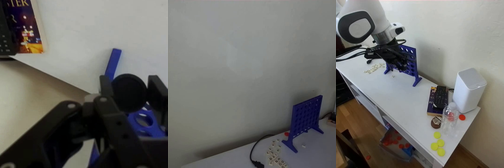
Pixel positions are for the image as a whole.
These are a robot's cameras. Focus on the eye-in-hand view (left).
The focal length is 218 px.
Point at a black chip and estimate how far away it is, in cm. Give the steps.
Pixel: (129, 96)
Edges: (127, 73), (131, 112)
Size in the image = √((131 − 127)² + (112 − 73)²) = 39 px
True size ≈ 3.1 cm
Depth = focal length × true size / size in the image = 218 × 3.1 / 39 = 17.3 cm
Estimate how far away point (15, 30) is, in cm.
34.9
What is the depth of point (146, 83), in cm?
38.1
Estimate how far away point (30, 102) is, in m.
0.410
